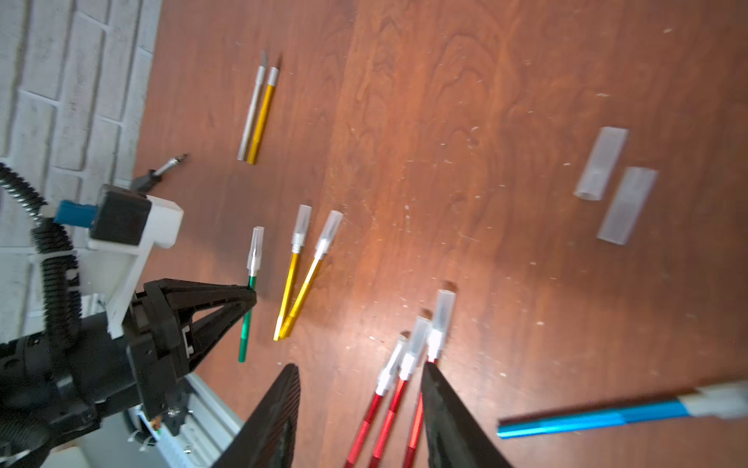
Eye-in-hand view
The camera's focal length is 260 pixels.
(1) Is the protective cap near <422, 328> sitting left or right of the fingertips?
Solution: right
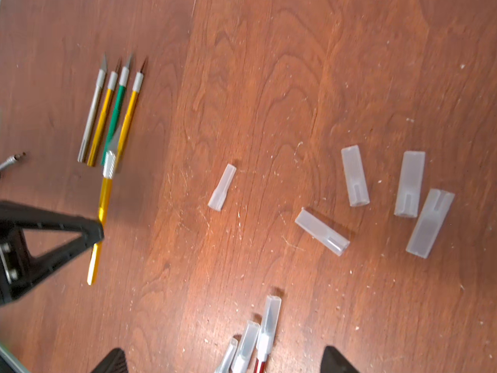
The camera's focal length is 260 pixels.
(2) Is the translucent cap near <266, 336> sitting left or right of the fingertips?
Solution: right
